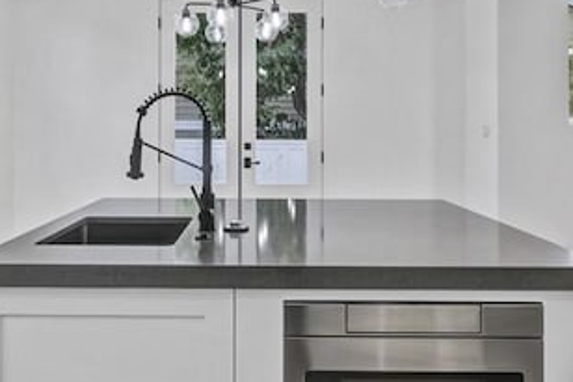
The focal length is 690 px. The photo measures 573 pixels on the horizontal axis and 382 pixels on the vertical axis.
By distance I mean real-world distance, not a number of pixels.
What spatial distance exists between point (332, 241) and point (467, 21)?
451 cm

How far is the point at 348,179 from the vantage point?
20.0 ft

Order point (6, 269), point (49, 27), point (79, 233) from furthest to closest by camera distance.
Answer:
point (49, 27), point (79, 233), point (6, 269)

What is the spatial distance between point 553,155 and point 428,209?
3271mm

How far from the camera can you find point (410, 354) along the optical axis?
1.65 metres

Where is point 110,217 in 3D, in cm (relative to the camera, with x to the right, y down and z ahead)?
(-65, 9, 253)

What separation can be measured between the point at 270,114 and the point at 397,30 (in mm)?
1318

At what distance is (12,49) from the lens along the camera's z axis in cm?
584

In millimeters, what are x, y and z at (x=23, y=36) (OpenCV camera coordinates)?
(-2330, -1364, 5882)

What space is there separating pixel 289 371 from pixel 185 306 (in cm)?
29

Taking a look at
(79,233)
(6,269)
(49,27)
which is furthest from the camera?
(49,27)

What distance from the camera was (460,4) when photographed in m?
5.95

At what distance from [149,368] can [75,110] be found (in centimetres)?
472

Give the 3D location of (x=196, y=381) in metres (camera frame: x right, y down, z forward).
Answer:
(-0.21, 0.44, 1.65)

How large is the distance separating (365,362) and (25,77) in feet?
16.9

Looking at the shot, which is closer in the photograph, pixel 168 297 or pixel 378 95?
pixel 168 297

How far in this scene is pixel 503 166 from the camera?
5519 mm

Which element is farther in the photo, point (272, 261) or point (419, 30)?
point (419, 30)

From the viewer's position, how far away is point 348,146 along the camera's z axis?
6062 millimetres

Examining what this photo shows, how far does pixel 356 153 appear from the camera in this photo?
607 centimetres

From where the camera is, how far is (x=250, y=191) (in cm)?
606

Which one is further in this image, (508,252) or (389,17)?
(389,17)

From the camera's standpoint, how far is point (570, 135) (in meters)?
5.56
